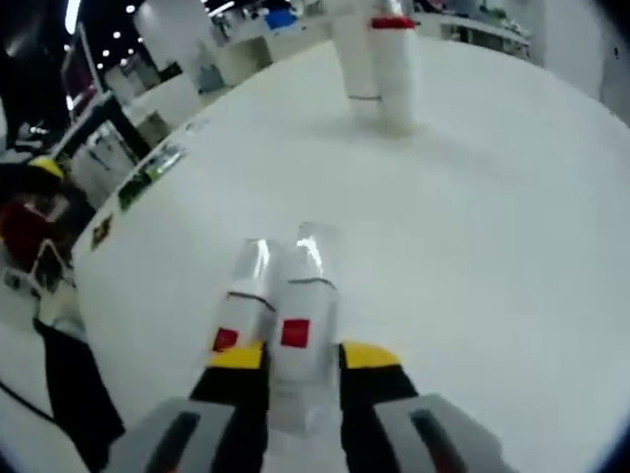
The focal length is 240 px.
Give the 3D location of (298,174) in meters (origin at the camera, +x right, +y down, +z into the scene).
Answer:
(-0.016, -0.061, 0.229)

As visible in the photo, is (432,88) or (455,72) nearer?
(432,88)

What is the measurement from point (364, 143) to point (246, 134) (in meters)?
0.18

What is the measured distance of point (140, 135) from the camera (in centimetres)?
58.1

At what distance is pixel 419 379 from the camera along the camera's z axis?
108 mm

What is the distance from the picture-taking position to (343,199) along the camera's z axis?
0.20 metres

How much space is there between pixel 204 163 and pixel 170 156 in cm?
12.2

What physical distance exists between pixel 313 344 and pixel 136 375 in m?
0.17

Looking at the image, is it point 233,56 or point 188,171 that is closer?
point 188,171

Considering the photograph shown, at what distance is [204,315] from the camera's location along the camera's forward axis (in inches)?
6.38

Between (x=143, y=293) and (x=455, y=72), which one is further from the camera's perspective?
(x=455, y=72)

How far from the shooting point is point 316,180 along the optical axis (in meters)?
0.22

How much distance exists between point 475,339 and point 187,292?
0.22 metres

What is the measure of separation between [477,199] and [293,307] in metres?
0.17

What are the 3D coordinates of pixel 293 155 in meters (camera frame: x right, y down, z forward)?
(-0.023, -0.089, 0.252)

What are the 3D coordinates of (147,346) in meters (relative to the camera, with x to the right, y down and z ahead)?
(-0.144, 0.096, 0.154)

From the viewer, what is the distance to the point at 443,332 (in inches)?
4.73

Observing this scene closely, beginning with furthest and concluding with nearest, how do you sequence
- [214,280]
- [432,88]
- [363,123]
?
[432,88], [363,123], [214,280]

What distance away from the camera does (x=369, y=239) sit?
0.17 m

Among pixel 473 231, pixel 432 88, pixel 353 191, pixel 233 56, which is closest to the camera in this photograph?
pixel 473 231

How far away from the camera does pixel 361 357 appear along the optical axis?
3.55 inches

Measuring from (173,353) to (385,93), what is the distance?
0.991ft

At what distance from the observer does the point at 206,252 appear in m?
0.20
